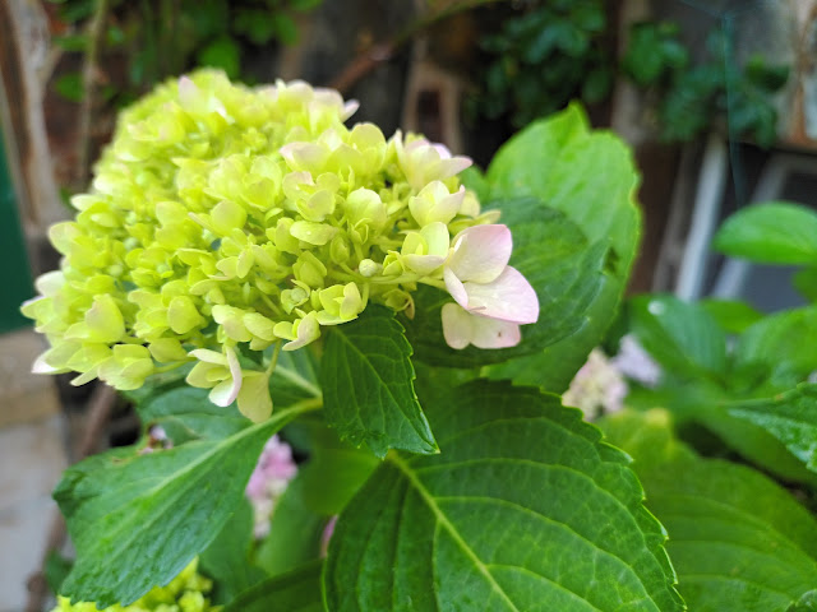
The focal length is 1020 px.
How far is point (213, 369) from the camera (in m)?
0.224
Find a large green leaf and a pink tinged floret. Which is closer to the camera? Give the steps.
Large green leaf: at (554, 246), depth ≈ 27.4 cm
Pink tinged floret: at (489, 277), depth ≈ 22.7 cm
Depths: 22.7 < 27.4
Closer: pink tinged floret
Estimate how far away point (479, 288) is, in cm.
22.7
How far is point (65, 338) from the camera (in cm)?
23.3
